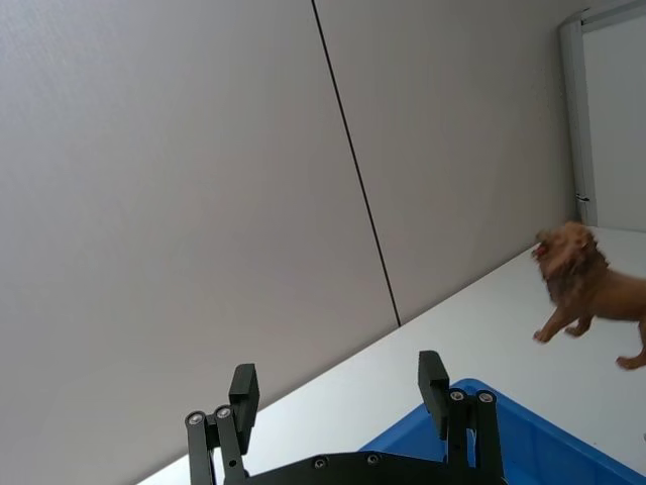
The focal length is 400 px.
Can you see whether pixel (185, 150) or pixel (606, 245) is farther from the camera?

Pixel (606, 245)

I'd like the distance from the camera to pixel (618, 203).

26.2 inches

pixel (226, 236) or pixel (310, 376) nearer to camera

Pixel (226, 236)

